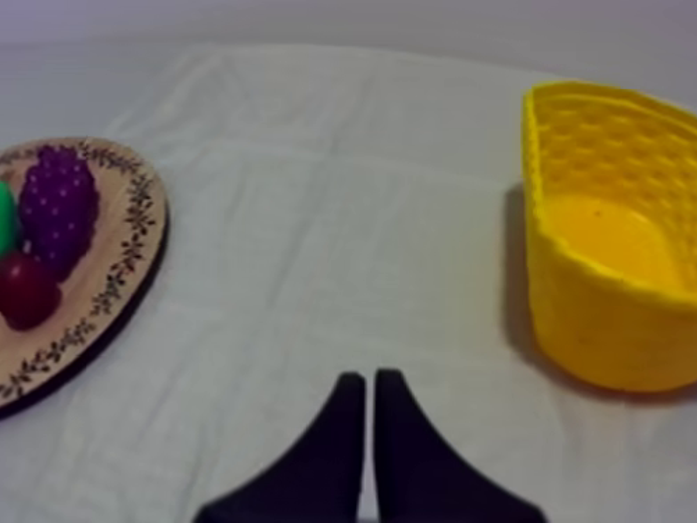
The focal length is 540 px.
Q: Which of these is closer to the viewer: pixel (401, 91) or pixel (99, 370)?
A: pixel (99, 370)
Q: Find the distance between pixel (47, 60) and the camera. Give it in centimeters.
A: 61.1
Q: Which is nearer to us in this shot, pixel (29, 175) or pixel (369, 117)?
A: pixel (29, 175)
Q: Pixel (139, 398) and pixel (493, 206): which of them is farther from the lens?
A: pixel (493, 206)
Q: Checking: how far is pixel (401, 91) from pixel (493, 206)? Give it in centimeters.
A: 19.1
